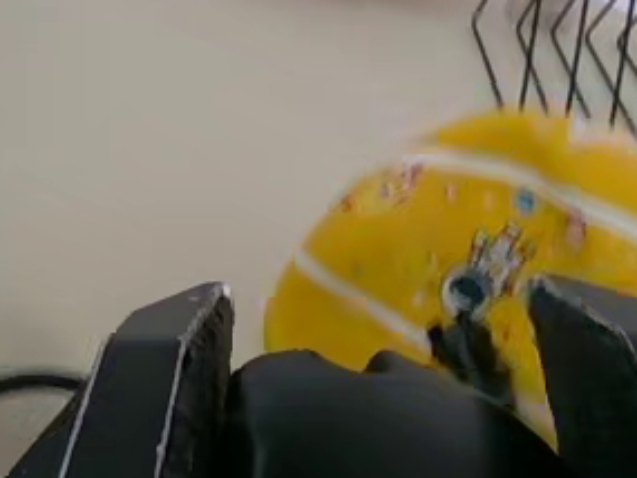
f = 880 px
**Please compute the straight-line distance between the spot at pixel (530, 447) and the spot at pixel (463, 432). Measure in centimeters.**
0.7 cm

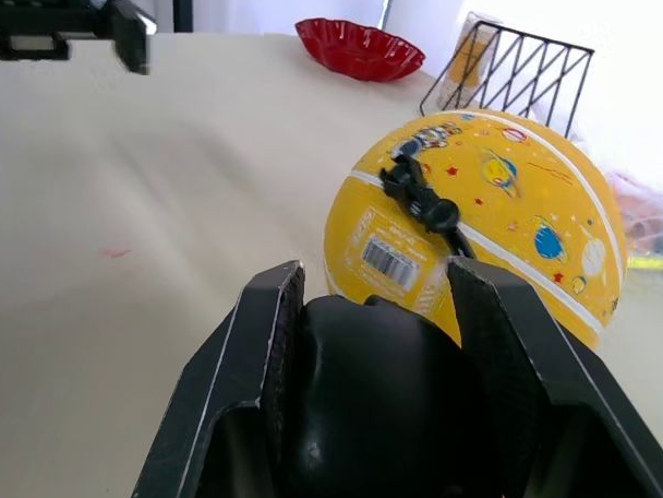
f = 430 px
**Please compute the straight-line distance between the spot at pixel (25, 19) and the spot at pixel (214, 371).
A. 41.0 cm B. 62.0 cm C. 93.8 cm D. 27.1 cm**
D

